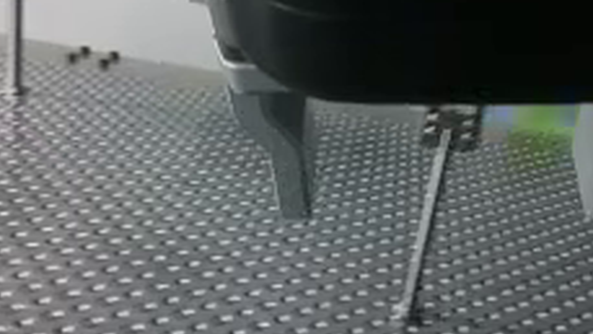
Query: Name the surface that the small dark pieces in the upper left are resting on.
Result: the perforated metal surface
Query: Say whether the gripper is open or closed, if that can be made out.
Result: can't tell from this view
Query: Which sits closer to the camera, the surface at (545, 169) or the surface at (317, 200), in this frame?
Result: surface at (317, 200)
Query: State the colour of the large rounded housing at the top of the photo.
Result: black
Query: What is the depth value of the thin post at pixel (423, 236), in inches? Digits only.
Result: 16.7
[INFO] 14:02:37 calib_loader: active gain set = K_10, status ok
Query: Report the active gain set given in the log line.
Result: The active gain set is K_10.
